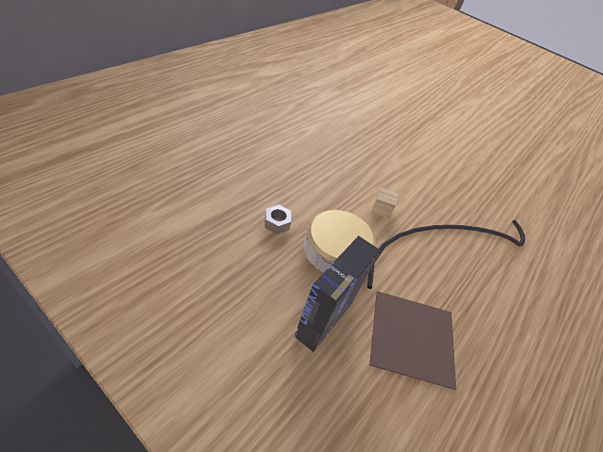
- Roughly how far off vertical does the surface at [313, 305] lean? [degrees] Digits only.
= 0
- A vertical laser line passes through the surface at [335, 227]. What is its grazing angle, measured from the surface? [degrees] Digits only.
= 90
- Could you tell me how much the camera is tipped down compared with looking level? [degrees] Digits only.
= 48
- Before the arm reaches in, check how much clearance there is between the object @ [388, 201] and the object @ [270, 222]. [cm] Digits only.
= 12.1
